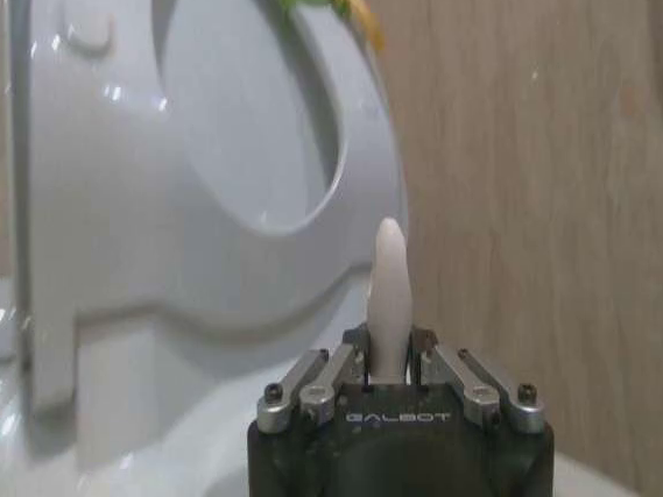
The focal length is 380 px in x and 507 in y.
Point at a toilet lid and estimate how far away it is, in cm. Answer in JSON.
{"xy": [164, 139], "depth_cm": 30.6}
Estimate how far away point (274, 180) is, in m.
0.434
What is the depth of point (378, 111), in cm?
49.9
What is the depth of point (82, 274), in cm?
27.4
